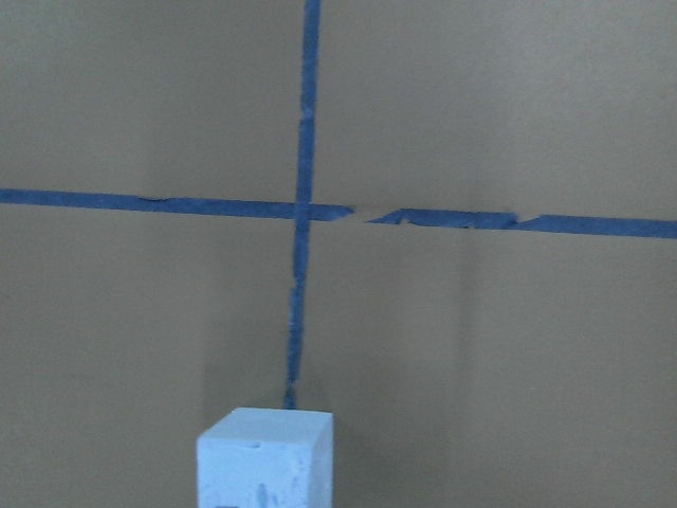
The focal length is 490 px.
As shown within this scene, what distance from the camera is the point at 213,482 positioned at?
234 mm

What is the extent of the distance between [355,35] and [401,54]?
0.03 meters

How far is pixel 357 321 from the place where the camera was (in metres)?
0.29

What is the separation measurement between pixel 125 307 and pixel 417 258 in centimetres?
18.9

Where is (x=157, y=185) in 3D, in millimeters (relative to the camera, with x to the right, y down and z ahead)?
(-118, -43, 315)

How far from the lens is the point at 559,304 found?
279 millimetres

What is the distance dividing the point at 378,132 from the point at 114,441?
25.8 cm

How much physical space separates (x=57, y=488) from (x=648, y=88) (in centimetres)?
43.8

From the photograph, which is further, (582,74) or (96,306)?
(96,306)

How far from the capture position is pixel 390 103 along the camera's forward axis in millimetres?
296

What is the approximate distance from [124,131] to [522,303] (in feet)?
0.89

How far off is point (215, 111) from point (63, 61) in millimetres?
113

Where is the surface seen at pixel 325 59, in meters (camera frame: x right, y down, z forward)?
(-0.009, -0.119, 0.303)

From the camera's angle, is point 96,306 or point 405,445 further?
point 96,306

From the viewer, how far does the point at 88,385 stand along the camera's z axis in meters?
0.32

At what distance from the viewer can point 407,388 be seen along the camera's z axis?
290 millimetres

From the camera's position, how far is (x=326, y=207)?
0.30 meters

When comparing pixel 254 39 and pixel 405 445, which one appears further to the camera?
pixel 254 39

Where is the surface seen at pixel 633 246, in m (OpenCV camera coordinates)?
(0.165, -0.004, 0.274)

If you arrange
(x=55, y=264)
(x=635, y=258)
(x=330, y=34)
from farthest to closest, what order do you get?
(x=55, y=264)
(x=330, y=34)
(x=635, y=258)

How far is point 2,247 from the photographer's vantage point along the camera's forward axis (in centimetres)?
32.8

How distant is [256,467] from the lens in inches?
9.16

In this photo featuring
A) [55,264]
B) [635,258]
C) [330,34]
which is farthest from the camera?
[55,264]
